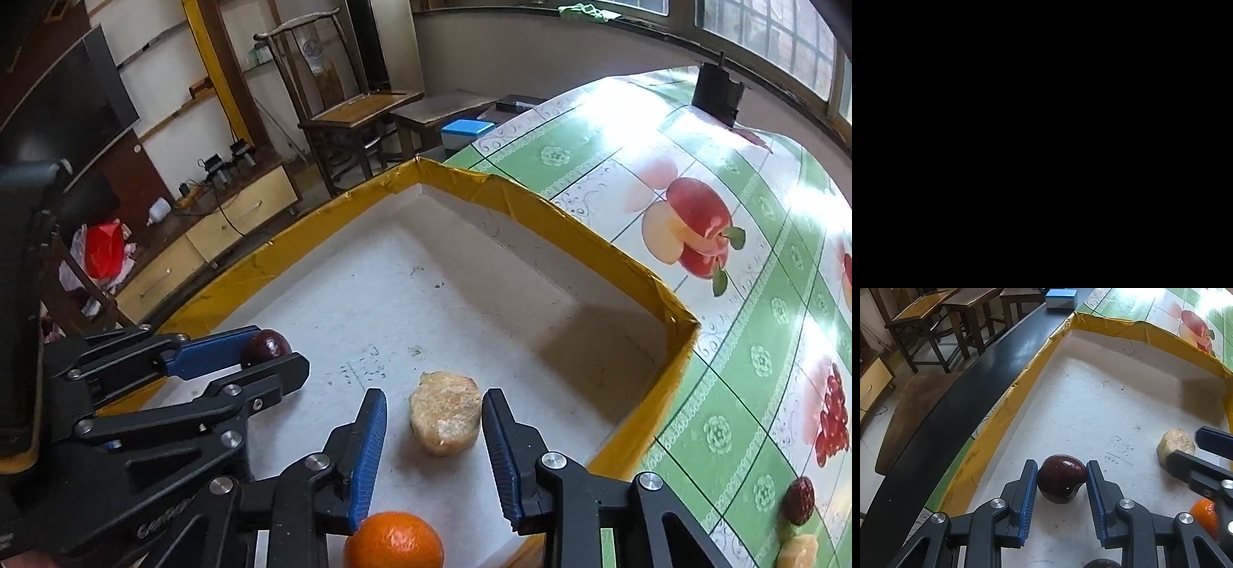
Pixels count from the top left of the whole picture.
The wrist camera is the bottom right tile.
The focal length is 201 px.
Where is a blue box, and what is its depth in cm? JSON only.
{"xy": [1061, 297], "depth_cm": 23.3}
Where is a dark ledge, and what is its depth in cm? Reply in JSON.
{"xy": [965, 388], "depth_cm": 17.3}
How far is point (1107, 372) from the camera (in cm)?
17.6
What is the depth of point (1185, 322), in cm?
22.0
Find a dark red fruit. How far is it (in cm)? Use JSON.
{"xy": [1061, 483], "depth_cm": 10.4}
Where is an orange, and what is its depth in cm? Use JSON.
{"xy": [1205, 517], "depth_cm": 9.1}
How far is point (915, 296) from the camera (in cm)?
97.5
